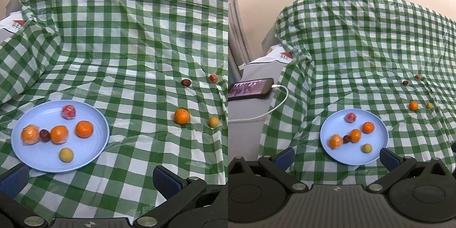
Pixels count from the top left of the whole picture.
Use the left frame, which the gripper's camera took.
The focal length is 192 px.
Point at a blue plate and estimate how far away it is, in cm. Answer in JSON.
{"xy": [41, 162], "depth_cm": 35.2}
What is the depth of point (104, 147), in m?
0.351
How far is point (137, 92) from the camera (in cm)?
51.2
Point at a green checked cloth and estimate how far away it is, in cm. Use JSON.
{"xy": [144, 39], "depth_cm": 60.2}
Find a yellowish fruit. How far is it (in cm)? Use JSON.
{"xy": [214, 121], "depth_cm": 40.1}
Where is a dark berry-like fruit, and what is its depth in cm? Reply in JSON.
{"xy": [186, 82], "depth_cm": 52.2}
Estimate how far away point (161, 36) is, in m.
0.585
